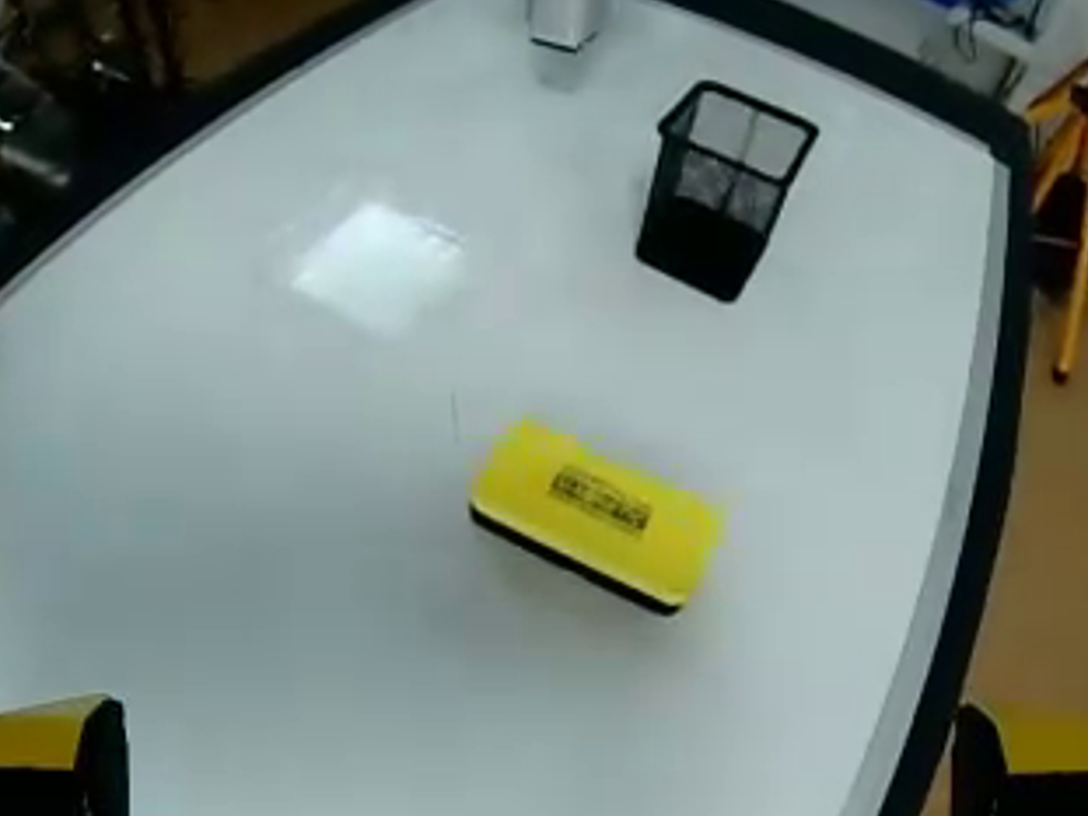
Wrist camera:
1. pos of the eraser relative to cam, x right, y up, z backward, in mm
(23, -50, -321)
